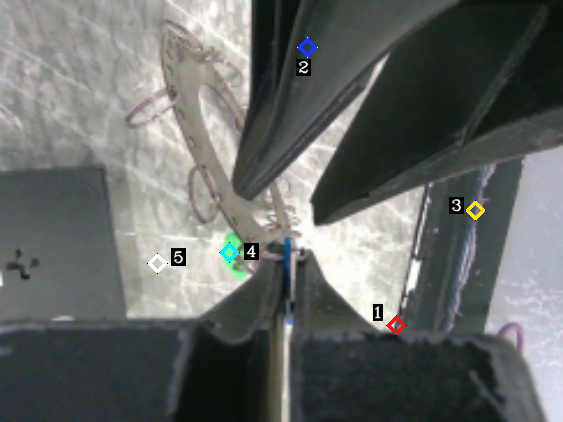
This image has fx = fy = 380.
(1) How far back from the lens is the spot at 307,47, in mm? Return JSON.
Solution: {"answer_mm": 66}
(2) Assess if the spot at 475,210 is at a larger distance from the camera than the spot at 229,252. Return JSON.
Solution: {"answer": true}
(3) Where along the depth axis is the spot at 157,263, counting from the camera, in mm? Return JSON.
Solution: {"answer_mm": 266}
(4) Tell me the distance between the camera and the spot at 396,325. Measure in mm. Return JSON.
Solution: {"answer_mm": 353}
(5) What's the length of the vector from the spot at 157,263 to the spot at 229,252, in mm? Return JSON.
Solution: {"answer_mm": 49}
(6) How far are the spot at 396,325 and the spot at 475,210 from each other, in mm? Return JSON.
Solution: {"answer_mm": 136}
